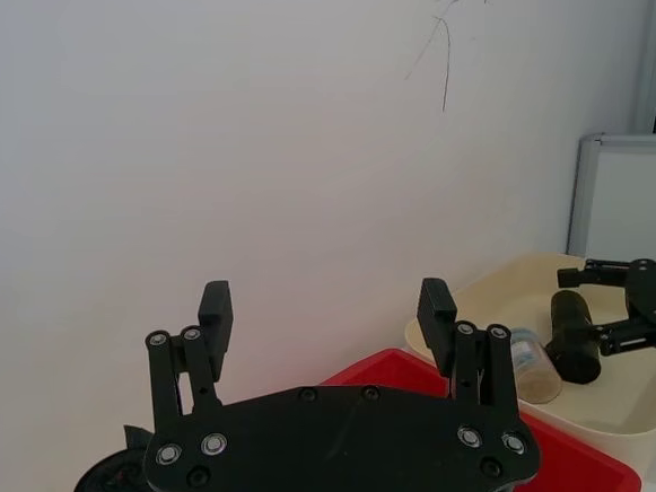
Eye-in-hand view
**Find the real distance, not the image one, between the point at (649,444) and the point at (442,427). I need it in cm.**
35 cm

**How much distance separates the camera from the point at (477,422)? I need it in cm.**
10 cm

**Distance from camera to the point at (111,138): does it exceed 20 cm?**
yes

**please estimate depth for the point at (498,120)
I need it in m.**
0.66 m

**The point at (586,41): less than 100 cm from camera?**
yes

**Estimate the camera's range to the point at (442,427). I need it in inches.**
4 in

